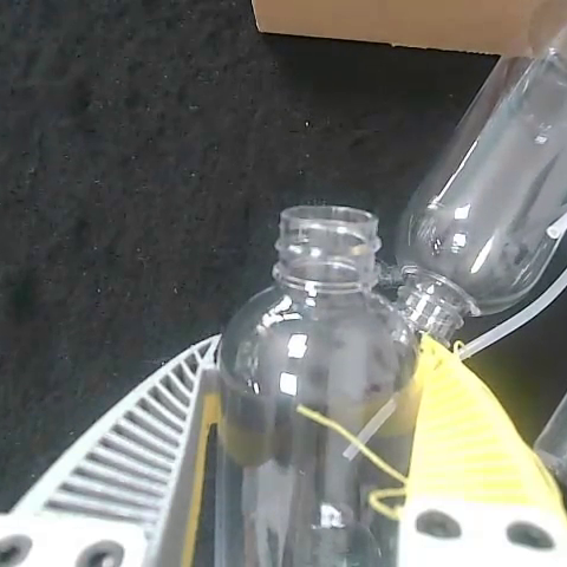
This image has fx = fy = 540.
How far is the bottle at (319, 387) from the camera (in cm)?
11.1
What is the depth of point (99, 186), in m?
0.19
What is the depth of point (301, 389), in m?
0.10
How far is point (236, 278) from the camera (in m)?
0.18
